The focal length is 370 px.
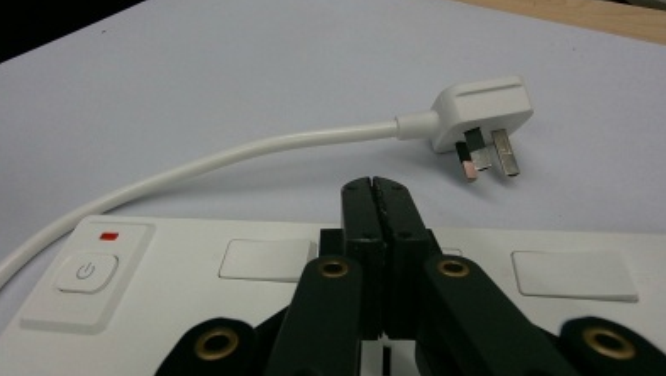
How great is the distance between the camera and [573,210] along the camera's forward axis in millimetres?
142

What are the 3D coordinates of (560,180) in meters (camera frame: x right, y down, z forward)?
(0.096, -0.003, 0.153)

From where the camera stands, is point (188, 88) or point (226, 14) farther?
point (226, 14)

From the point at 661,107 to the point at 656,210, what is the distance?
69mm

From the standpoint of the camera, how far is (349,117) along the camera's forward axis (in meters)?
0.20

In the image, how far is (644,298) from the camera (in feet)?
0.31

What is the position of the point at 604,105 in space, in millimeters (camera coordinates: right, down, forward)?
(135, -41, 179)

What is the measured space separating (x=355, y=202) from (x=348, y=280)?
30mm

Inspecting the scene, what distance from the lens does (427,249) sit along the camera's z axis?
75 millimetres

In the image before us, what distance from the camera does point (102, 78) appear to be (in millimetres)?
254

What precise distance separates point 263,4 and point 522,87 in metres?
0.24

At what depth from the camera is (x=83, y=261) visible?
12.1 centimetres

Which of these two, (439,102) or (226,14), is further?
(226,14)

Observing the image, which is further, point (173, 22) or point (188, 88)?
point (173, 22)

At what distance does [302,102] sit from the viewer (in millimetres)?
209

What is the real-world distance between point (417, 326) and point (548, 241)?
2.28 inches

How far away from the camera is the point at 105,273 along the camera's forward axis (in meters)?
0.12

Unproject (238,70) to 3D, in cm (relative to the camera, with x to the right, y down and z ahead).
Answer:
(-6.2, -7.7, 24.0)

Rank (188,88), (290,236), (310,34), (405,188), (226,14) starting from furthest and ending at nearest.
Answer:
1. (226,14)
2. (310,34)
3. (188,88)
4. (290,236)
5. (405,188)

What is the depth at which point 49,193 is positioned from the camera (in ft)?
0.60

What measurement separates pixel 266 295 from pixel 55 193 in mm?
144

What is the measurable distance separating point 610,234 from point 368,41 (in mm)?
188

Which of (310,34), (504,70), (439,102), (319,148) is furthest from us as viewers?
(310,34)
